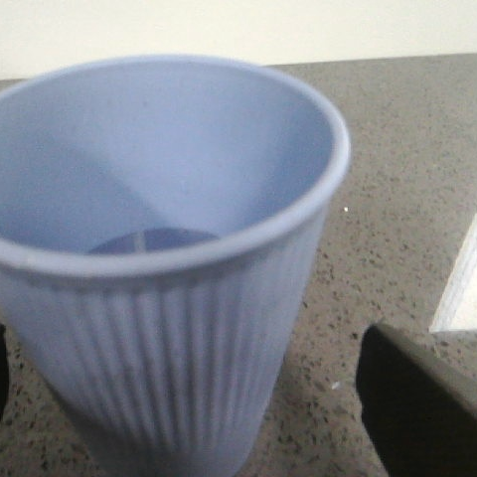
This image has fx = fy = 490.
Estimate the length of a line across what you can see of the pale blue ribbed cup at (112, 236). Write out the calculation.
Actual size: about 9.0 cm
Opposite edges: (58, 398), (174, 55)
Apparent size = sqrt((174 - 58)^2 + (398 - 55)^2) = 362 px
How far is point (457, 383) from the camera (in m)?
0.081
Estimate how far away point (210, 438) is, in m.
0.118
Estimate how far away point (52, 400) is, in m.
0.173
